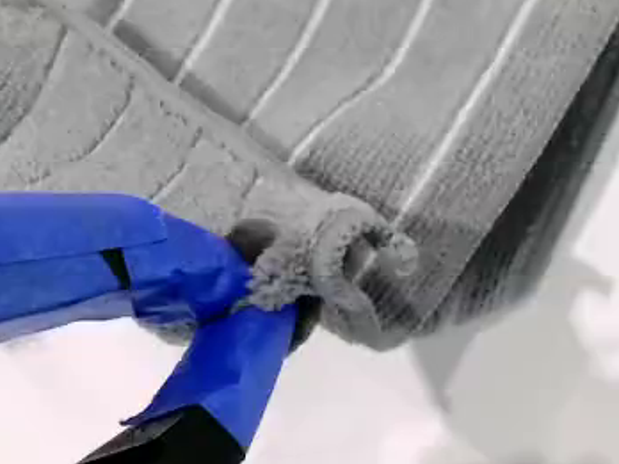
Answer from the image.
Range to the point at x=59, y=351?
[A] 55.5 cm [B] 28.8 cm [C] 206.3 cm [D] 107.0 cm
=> [B] 28.8 cm
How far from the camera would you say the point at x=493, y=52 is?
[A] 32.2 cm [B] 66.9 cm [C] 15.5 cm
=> [C] 15.5 cm
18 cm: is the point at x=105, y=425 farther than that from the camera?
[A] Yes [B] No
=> [A] Yes
